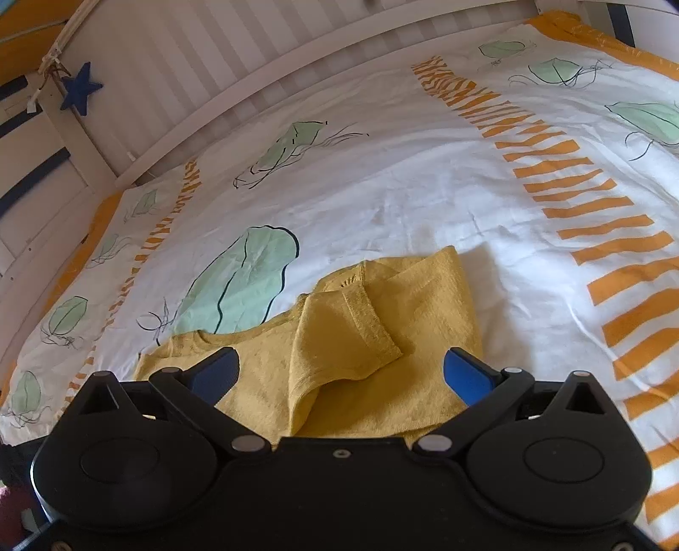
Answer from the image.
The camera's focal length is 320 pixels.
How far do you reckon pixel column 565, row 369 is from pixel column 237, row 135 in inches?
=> 39.8 inches
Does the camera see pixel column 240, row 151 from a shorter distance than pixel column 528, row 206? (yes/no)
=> no
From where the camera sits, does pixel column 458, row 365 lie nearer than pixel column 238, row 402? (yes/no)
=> yes
